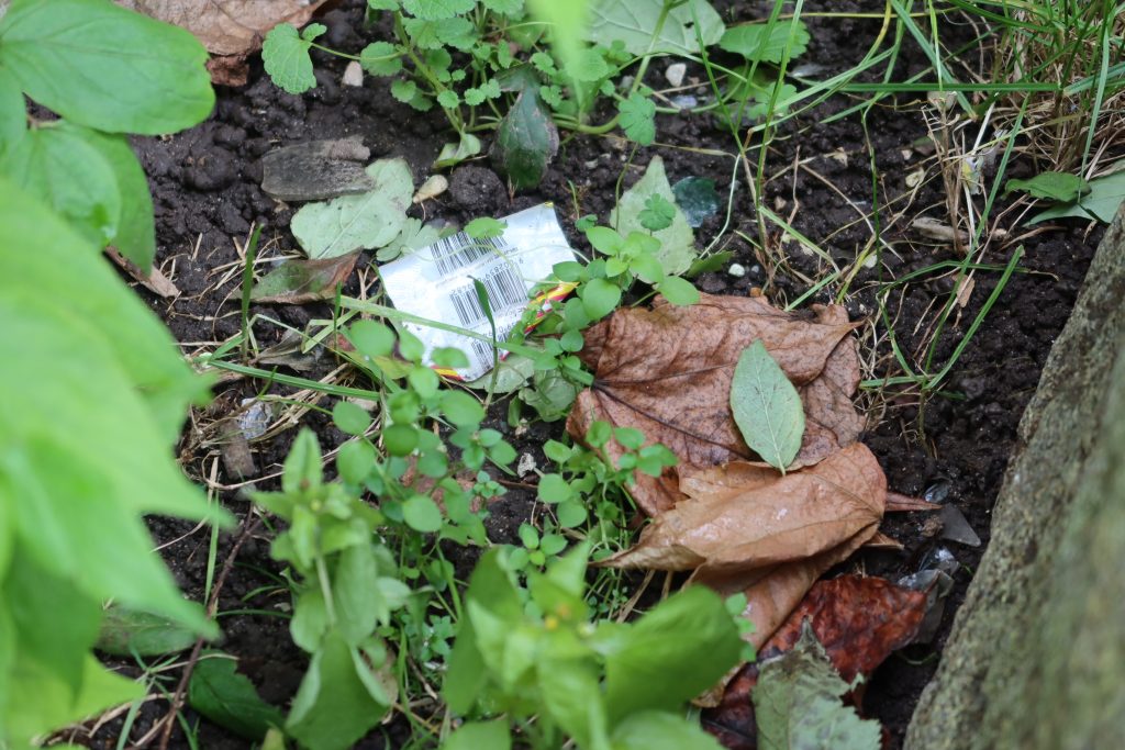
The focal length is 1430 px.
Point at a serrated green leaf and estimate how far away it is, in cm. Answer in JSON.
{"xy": [671, 655], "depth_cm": 40.7}
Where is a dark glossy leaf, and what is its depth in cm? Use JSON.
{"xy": [525, 142], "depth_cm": 56.1}
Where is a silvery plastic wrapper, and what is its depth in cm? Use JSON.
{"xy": [481, 262], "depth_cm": 55.5}
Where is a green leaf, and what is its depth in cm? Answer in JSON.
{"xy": [131, 196], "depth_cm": 43.5}
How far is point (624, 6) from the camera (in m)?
0.591
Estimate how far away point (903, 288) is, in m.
0.555
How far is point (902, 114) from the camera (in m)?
0.593
